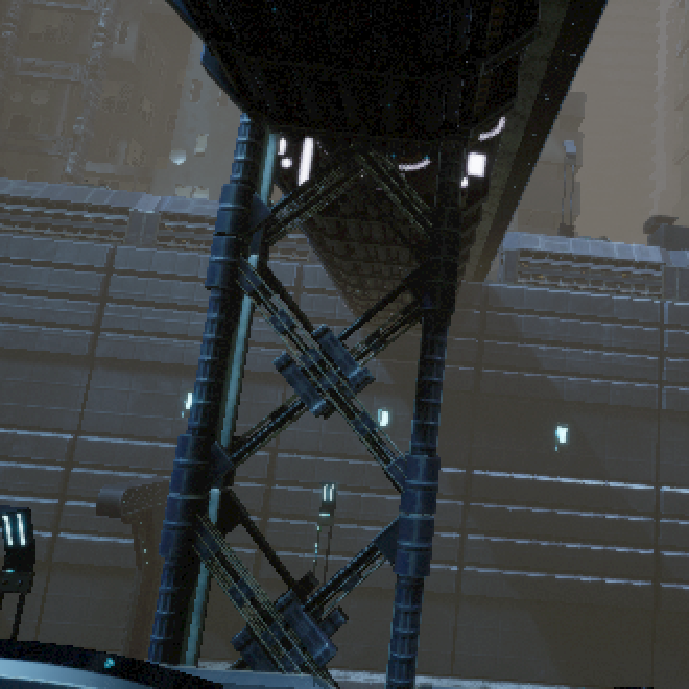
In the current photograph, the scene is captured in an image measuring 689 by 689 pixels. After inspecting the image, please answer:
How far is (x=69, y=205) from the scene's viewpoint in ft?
78.0

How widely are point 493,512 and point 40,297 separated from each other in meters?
15.7

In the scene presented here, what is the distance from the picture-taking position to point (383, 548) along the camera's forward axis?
774 centimetres

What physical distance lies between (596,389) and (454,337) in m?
4.87

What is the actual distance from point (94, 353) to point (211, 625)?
8.91 meters

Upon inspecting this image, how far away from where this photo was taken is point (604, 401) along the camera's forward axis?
2048 centimetres

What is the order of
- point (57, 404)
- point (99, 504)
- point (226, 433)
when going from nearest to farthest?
1. point (226, 433)
2. point (99, 504)
3. point (57, 404)

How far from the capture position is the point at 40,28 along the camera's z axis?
3862cm

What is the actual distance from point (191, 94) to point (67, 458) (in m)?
22.6

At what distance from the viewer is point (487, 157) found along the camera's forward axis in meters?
10.3

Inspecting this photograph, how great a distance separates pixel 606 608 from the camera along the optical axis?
20.0 m

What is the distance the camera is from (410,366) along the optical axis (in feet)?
70.0

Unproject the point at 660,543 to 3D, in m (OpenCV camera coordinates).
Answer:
(9.83, 6.15, 19.79)

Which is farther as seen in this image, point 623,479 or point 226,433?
point 623,479

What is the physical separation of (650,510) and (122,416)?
16.6 meters

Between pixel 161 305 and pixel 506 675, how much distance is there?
15.5 m

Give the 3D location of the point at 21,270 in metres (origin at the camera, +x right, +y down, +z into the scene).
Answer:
(-9.87, -2.48, 23.16)

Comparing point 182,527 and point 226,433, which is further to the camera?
point 226,433

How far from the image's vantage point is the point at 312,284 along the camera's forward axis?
72.3ft

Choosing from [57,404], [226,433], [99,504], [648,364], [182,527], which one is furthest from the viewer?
[57,404]

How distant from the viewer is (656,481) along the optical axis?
66.8 ft

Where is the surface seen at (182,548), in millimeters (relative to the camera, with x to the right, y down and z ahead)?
(-1655, 2165, 7895)
